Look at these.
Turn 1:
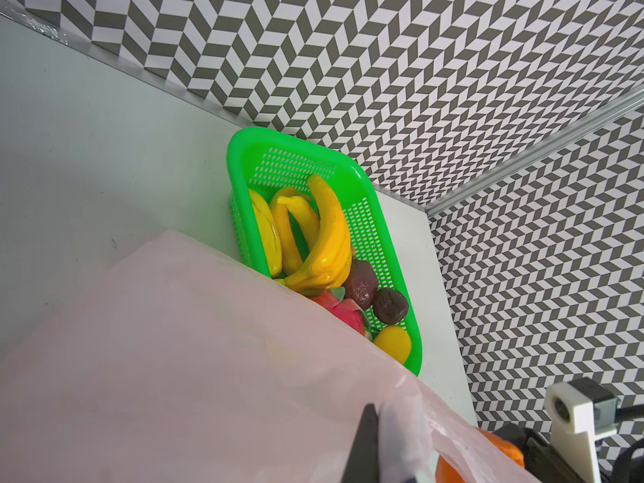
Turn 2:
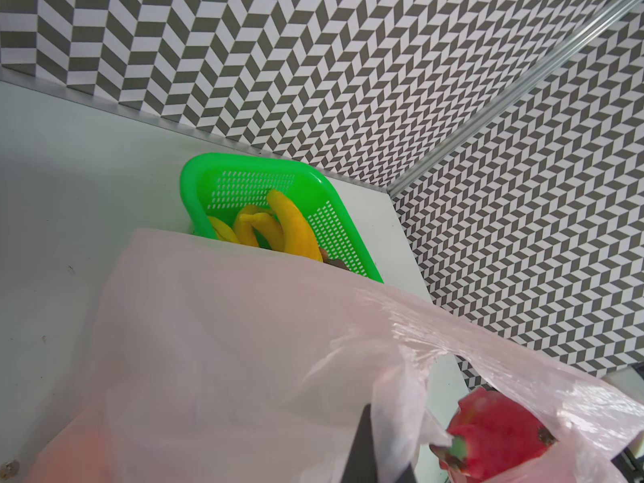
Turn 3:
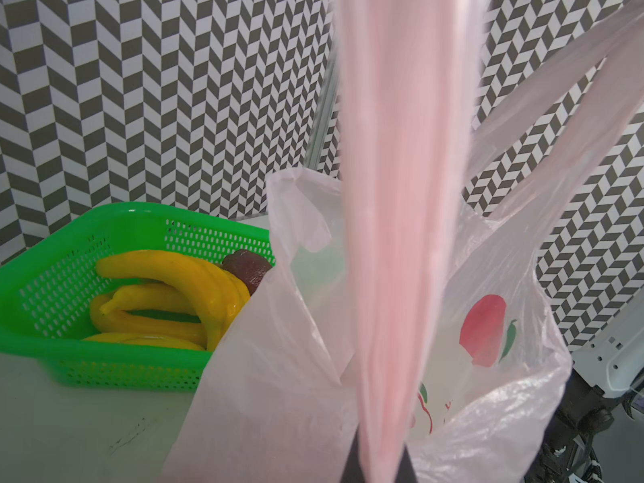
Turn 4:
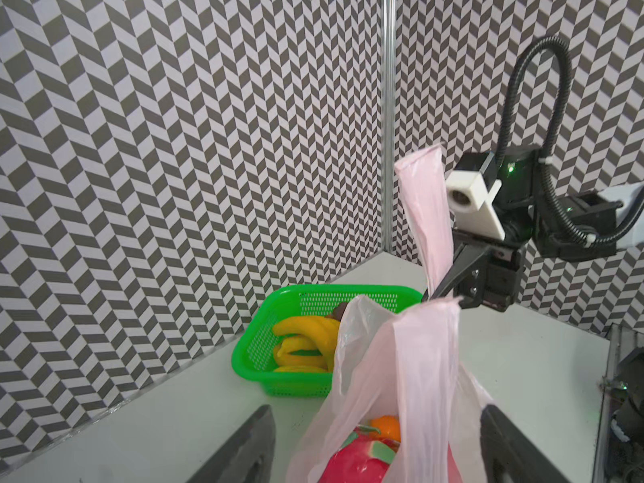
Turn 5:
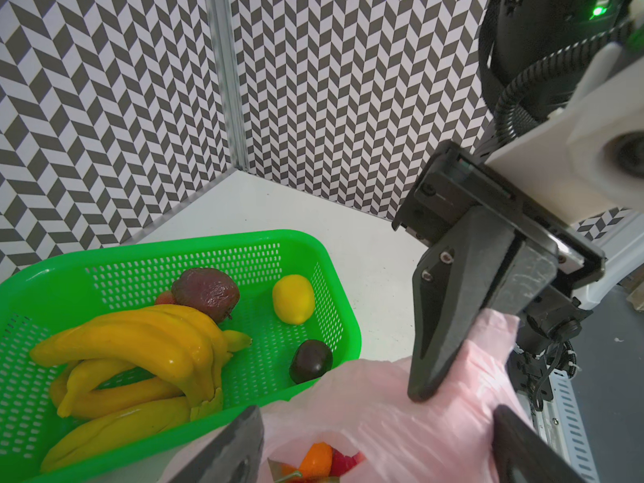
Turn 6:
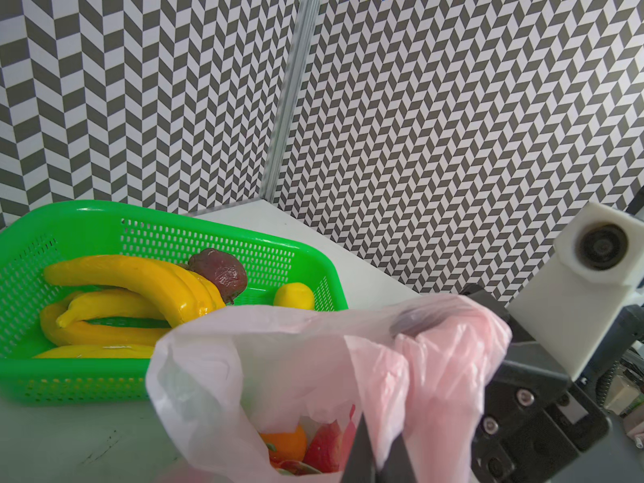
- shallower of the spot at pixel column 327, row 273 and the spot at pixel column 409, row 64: The spot at pixel column 327, row 273.
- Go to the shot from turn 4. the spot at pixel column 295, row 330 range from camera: 555 millimetres.
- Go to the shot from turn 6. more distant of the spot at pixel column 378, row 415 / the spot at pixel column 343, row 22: The spot at pixel column 343, row 22.
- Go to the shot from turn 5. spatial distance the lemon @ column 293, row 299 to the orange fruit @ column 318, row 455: 200 millimetres.
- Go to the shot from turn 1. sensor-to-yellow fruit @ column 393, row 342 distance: 398 millimetres.
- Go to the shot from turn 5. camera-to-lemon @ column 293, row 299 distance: 426 millimetres.
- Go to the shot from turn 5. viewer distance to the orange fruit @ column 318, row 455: 275 millimetres.
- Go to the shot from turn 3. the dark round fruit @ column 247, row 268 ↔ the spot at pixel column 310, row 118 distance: 509 millimetres.
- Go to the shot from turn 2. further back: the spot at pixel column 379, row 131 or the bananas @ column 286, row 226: The spot at pixel column 379, row 131.
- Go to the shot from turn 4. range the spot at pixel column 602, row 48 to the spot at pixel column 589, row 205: 452 millimetres.
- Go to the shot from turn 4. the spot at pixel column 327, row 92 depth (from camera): 738 millimetres.
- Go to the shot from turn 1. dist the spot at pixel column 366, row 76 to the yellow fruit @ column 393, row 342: 409 millimetres.
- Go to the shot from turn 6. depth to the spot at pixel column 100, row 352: 314 millimetres.
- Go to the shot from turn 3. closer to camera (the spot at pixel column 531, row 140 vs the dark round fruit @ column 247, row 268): The dark round fruit @ column 247, row 268.
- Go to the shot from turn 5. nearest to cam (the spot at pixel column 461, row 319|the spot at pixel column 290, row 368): The spot at pixel column 461, row 319.
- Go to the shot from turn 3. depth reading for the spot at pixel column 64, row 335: 340 millimetres.
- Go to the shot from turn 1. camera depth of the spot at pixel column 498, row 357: 666 millimetres.
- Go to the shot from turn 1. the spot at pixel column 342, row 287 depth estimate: 419 millimetres.
